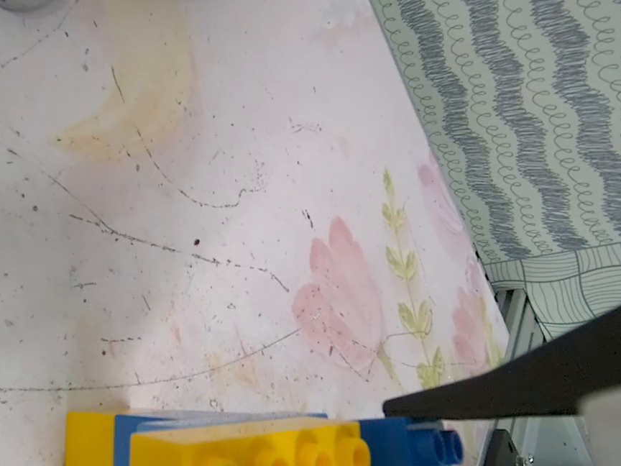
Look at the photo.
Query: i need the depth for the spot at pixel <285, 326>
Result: 30.6 centimetres.
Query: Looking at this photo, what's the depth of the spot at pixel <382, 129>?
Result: 47.5 centimetres.
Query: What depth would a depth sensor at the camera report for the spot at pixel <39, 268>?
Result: 18.3 centimetres.
